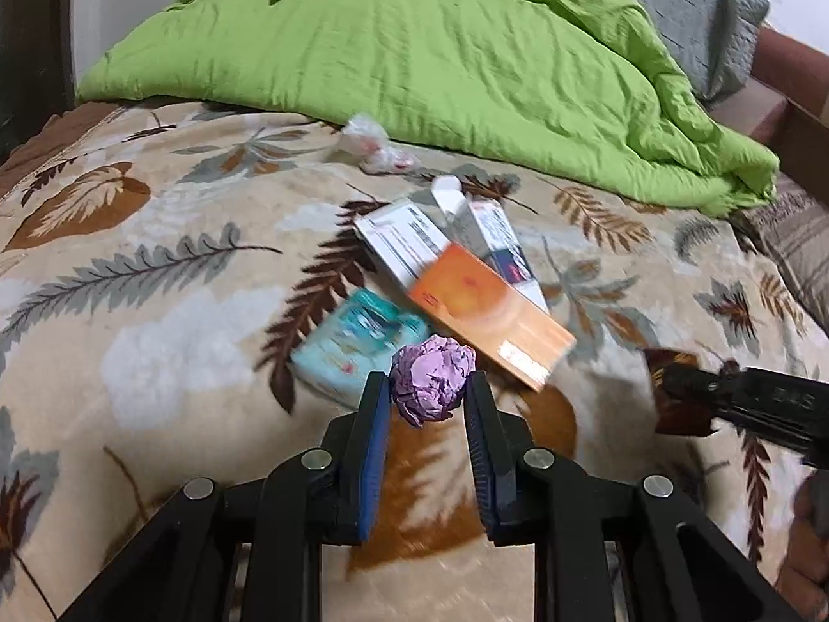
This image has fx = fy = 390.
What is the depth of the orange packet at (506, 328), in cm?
24.2
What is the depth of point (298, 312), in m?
0.247
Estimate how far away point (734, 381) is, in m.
0.143
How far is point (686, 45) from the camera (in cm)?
68.0
